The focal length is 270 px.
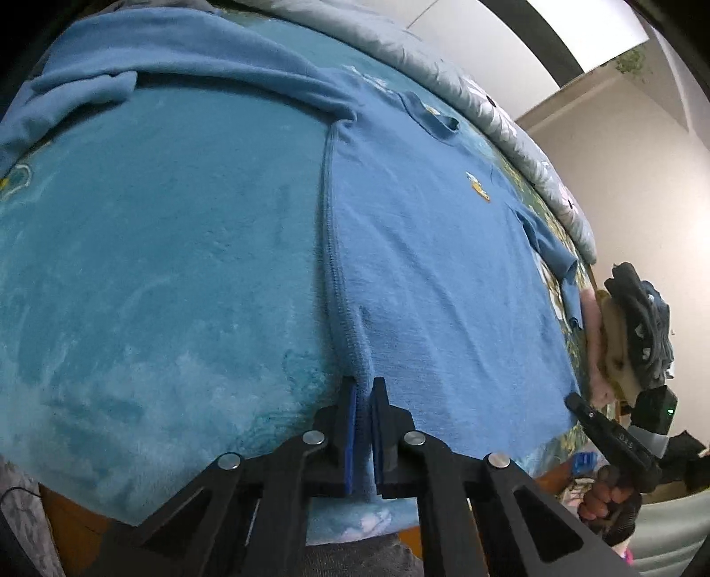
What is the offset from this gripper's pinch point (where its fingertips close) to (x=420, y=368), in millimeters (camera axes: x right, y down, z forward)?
(33, -4, 13)

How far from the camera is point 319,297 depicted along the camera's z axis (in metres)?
0.14

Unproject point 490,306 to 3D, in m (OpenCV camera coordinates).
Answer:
(0.113, -0.005, 0.216)

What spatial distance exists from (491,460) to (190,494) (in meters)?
0.09

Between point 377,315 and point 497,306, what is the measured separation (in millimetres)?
146

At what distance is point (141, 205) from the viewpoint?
3.73 inches

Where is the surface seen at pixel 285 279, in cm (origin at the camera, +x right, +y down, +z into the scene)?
(-3.5, -1.6, 12.8)

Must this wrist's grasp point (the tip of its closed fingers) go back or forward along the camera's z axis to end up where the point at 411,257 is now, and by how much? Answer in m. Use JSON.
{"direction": "forward", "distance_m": 0.047}

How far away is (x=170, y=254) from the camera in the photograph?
3.90 inches

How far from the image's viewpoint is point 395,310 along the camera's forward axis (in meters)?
0.15

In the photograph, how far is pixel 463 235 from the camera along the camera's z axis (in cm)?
23.4

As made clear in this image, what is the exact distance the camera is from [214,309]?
4.12 inches

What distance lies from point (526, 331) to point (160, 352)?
11.80 inches

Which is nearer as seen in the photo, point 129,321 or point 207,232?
point 129,321

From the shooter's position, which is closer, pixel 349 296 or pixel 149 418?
pixel 149 418

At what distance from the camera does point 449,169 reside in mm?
279

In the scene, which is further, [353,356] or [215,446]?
[353,356]

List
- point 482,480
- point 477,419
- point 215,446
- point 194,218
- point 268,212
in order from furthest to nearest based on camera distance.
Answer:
point 477,419 > point 268,212 > point 194,218 > point 215,446 > point 482,480

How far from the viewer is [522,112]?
131.1 cm

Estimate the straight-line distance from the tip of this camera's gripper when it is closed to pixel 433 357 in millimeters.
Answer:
49

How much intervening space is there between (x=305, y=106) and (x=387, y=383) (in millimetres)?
236

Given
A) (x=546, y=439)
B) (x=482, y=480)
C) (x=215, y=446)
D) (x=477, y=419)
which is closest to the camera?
(x=482, y=480)

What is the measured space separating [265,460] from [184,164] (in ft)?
0.50

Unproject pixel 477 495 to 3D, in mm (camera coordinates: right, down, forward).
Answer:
(36, 55, 63)

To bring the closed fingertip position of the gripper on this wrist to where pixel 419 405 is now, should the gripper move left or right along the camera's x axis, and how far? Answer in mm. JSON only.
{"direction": "right", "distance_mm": 32}

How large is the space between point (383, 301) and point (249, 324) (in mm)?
70

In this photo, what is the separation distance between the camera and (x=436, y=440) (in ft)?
0.25
